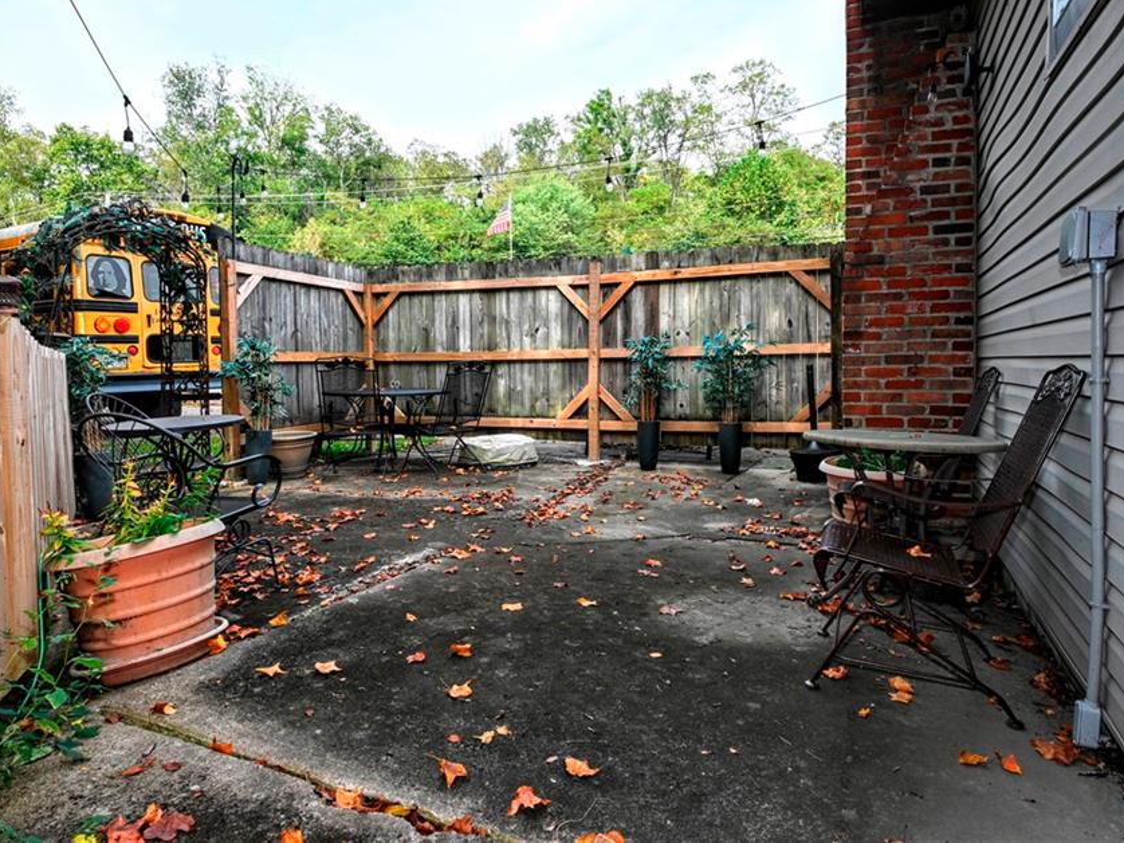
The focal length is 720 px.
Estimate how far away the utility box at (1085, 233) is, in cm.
177.2
